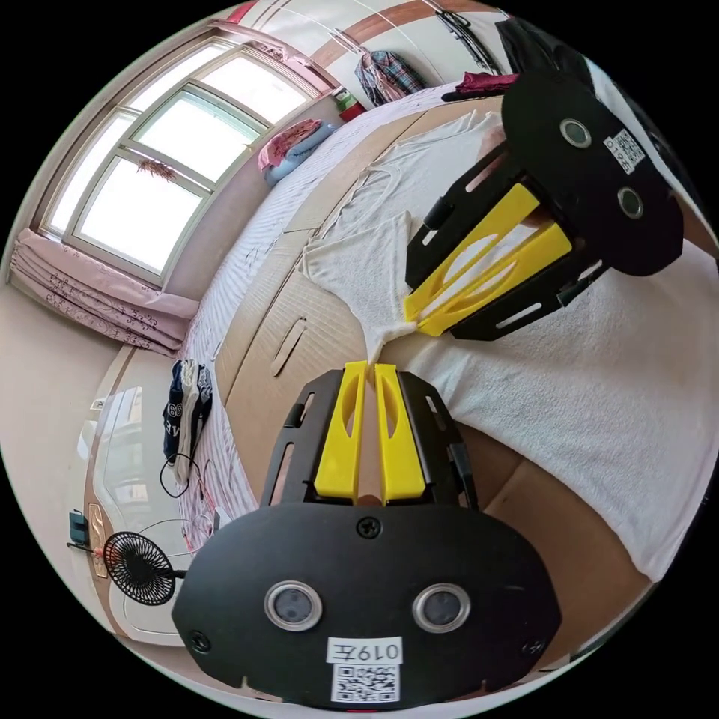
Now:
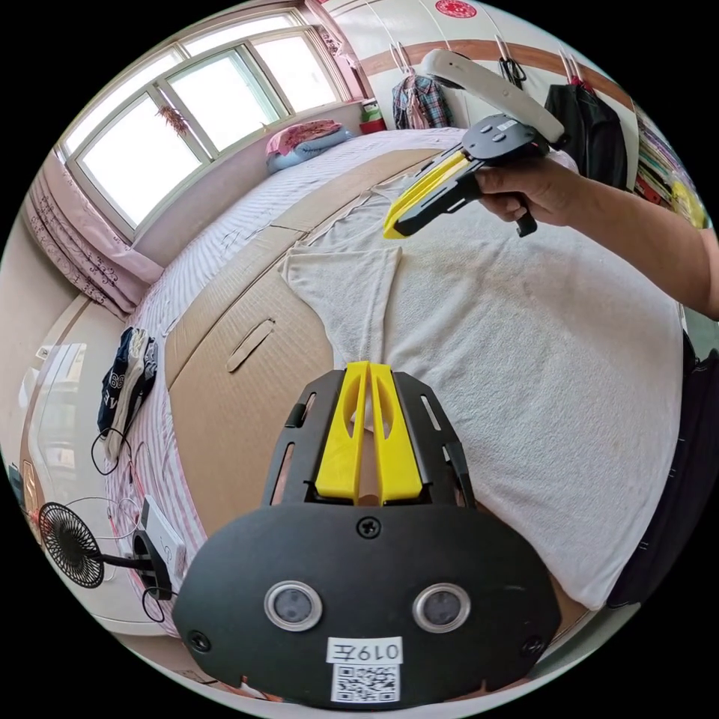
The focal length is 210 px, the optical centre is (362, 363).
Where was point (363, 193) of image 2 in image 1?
[361, 175]
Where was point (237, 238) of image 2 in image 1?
[257, 254]
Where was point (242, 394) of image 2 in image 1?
[288, 394]
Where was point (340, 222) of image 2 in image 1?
[346, 208]
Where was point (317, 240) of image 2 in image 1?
[329, 231]
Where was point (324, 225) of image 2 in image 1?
[332, 215]
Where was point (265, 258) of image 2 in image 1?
[285, 263]
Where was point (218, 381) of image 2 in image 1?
[265, 388]
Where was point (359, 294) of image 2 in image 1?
[378, 270]
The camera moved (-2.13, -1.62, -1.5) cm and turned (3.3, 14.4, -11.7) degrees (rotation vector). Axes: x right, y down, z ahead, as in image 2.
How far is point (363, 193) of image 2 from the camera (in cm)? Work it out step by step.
Match in image 1: (361, 175)
Lens distortion: too large to triangulate
Depth ~ 53.0 cm
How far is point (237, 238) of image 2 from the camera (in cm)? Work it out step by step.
Match in image 1: (257, 254)
Lens distortion: too large to triangulate
Depth ~ 88.9 cm
